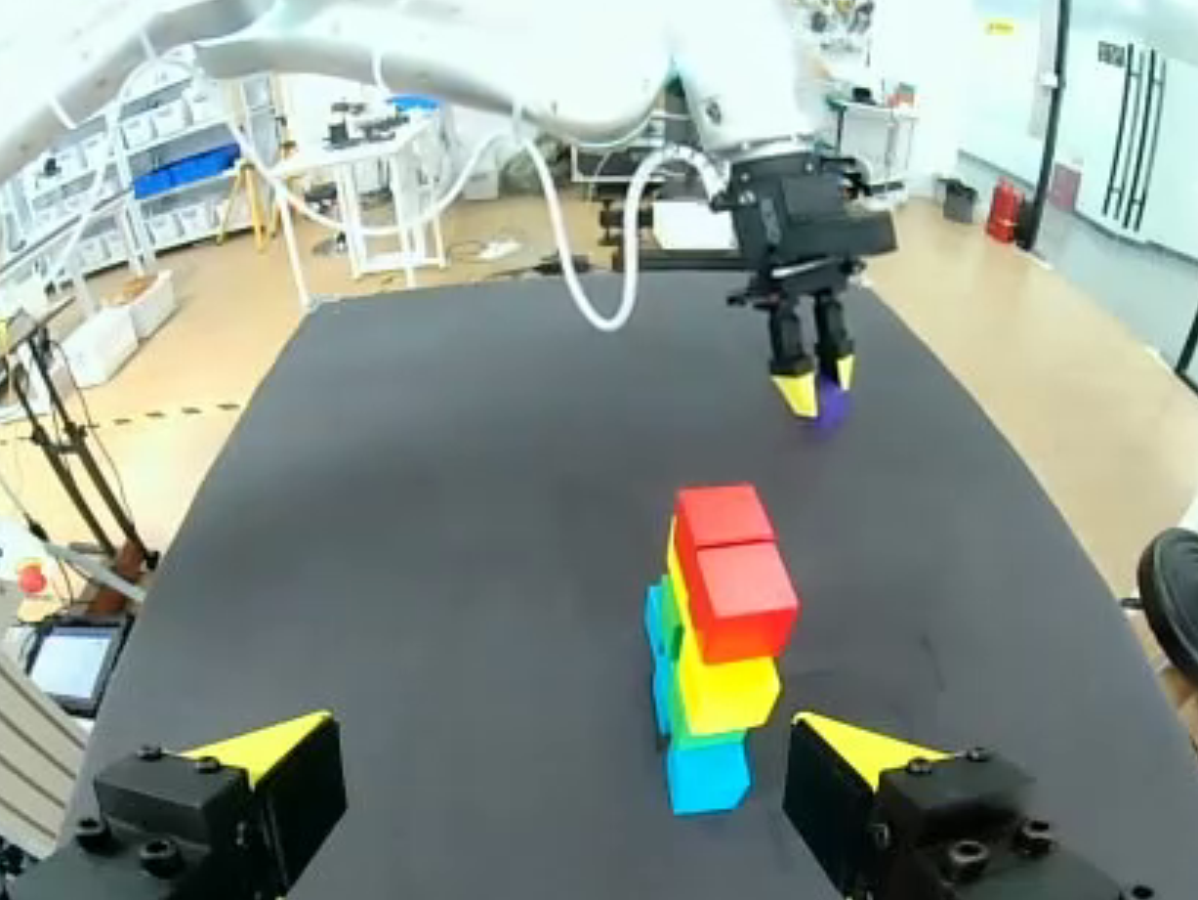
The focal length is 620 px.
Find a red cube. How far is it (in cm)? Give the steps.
Location: (739, 587)
Opposite edges: (734, 547), (750, 657)
Span in pixels = √((750 − 734)² + (657 − 547)²) = 111 px
Physical span ≈ 3.9 cm
Distance = focal length × physical span / span in pixels = 620 × 3.9 / 111 = 21.8 cm
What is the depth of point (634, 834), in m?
0.248
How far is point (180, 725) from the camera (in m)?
0.278
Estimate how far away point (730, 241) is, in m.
2.383
